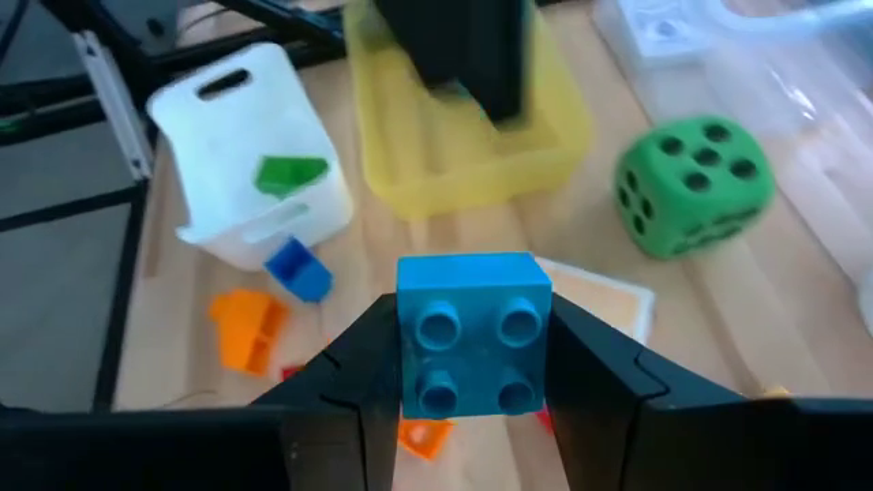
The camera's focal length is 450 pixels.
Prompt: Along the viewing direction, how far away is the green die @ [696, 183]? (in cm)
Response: Maybe 30.1 cm.

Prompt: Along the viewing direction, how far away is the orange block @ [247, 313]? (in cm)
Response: Maybe 35.7 cm.

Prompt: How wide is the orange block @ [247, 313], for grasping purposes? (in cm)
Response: I'd put it at 5.7 cm.

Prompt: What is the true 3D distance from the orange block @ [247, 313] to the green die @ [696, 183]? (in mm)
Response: roughly 347 mm

